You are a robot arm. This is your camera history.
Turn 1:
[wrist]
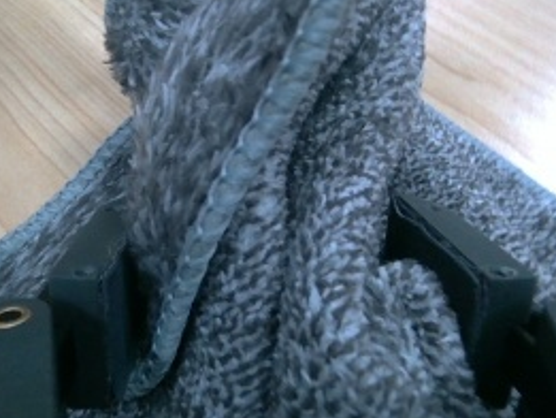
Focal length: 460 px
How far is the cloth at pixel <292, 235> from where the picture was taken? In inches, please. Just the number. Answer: 2.9
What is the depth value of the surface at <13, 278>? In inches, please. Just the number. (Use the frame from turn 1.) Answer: 3.4
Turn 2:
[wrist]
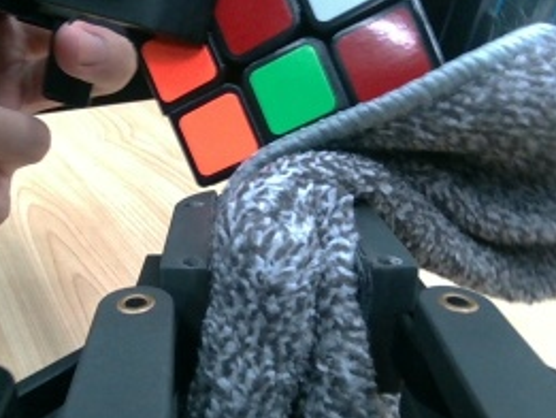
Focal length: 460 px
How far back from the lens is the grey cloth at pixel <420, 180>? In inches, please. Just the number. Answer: 3.4
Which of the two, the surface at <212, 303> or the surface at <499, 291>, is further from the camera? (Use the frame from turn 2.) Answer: surface at <499, 291>
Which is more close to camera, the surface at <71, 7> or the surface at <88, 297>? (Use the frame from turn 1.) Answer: surface at <88, 297>
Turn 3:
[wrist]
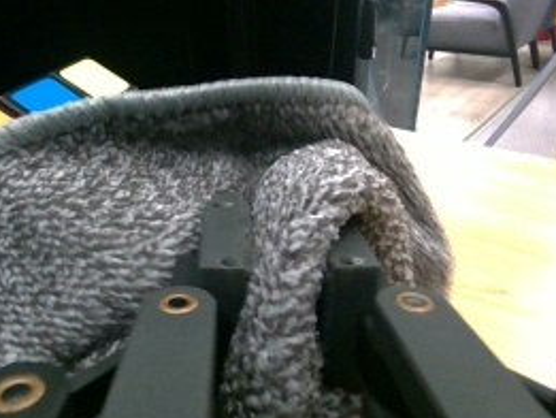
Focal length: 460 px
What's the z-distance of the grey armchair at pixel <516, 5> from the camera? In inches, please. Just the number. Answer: 114.9
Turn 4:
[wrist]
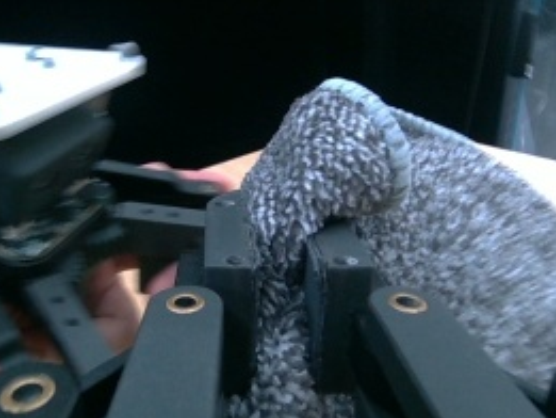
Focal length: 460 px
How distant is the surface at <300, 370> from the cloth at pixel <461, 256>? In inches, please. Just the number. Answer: 2.7
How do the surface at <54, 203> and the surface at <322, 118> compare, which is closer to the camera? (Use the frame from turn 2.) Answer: surface at <322, 118>
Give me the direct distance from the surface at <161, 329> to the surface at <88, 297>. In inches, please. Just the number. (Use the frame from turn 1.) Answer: 0.6
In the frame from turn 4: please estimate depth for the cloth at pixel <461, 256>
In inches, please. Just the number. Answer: 5.2
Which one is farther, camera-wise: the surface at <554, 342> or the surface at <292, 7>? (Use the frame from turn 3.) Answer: surface at <292, 7>
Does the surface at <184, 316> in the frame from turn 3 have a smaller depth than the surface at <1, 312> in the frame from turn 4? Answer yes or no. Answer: Yes
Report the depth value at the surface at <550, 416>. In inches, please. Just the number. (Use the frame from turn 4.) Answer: 2.4
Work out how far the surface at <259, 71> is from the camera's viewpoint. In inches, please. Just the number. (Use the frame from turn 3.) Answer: 60.9
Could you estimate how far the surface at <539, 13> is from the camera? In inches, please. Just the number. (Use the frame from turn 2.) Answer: 66.3
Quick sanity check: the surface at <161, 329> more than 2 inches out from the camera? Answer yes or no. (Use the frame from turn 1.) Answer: Yes
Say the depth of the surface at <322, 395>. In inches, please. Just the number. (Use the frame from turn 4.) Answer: 3.2
